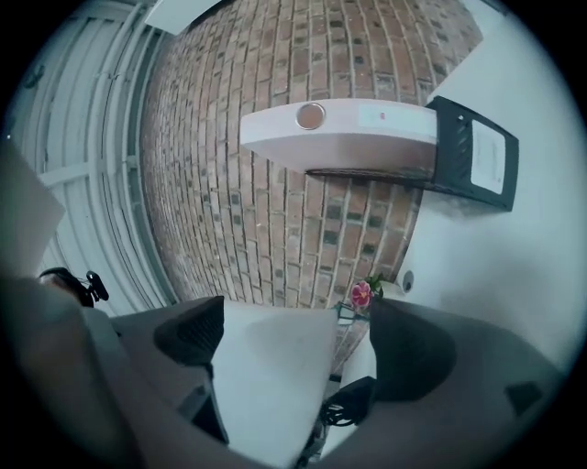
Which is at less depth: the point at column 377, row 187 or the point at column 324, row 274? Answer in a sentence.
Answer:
Comparing the point at column 377, row 187 with the point at column 324, row 274, the nearer to the camera is the point at column 377, row 187.
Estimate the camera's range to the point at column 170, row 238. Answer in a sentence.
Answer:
The point at column 170, row 238 sits 799 mm from the camera.
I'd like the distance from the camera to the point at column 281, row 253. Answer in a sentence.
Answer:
Seen from the camera, the point at column 281, row 253 lies at a depth of 481 mm.
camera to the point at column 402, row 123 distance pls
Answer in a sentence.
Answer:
In camera coordinates, the point at column 402, row 123 has a depth of 81 mm.
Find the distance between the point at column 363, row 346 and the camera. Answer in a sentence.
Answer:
The image puts the point at column 363, row 346 at a depth of 448 mm.
